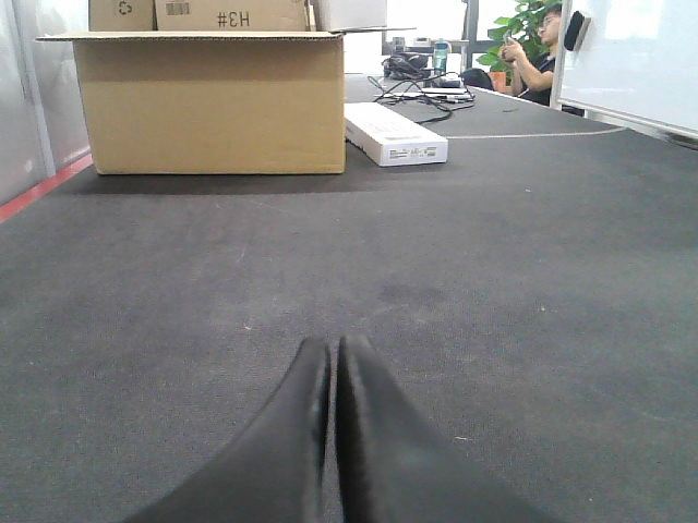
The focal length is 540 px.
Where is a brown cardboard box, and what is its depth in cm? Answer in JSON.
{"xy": [213, 104], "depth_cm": 92.4}
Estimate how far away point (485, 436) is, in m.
0.354
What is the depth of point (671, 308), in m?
0.509
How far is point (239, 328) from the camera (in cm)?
48.3
